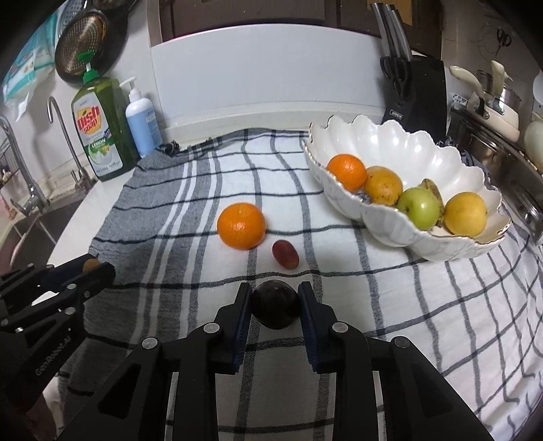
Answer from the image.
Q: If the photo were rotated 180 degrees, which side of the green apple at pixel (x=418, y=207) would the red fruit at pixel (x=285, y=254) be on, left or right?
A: right
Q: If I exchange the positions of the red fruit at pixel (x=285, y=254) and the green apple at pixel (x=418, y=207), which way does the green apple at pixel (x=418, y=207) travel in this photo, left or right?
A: left
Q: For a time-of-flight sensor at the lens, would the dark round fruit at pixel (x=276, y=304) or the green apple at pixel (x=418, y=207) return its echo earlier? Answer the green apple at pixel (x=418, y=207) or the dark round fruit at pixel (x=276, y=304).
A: the dark round fruit
